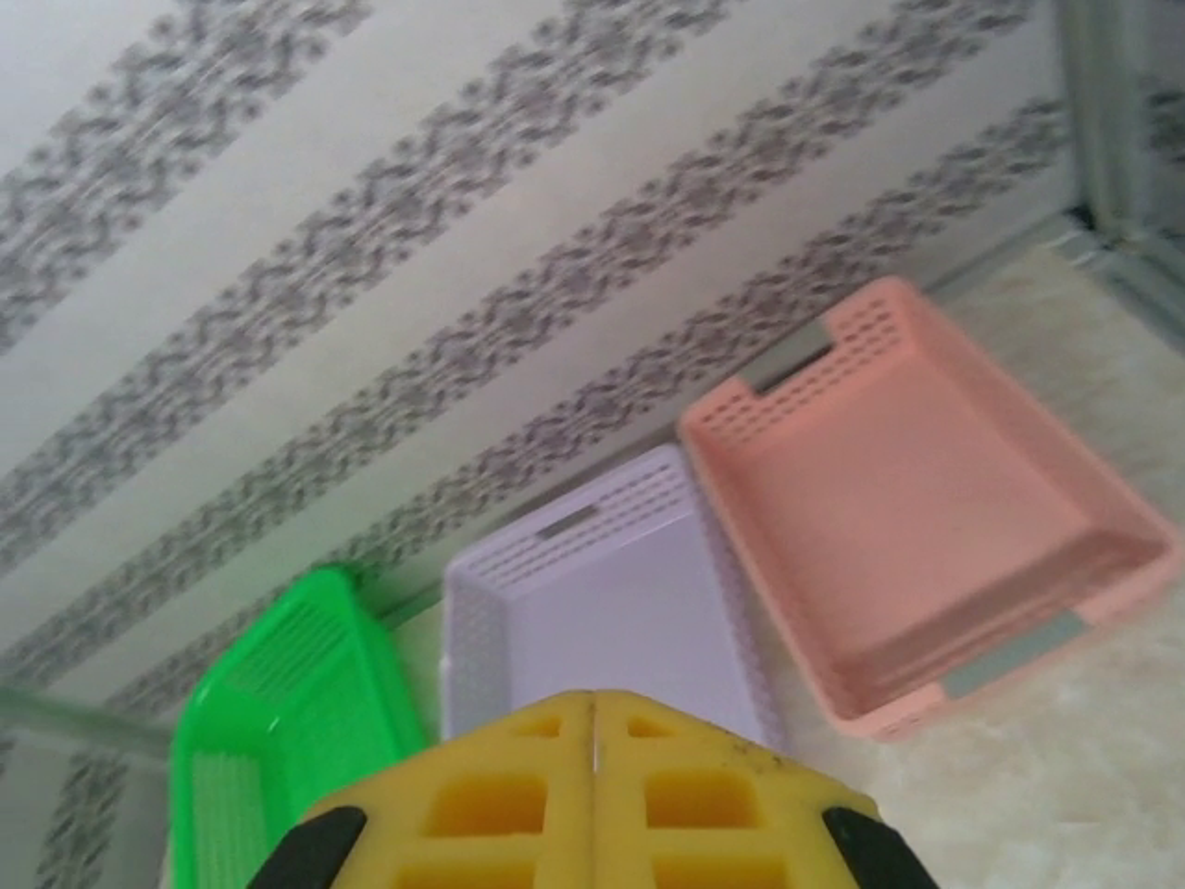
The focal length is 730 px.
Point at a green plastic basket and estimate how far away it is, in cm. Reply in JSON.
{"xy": [302, 712], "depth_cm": 81.4}
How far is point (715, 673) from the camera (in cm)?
56.6
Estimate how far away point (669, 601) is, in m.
0.624
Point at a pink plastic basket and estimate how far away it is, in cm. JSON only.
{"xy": [928, 532], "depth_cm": 52.9}
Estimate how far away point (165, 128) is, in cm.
45.5
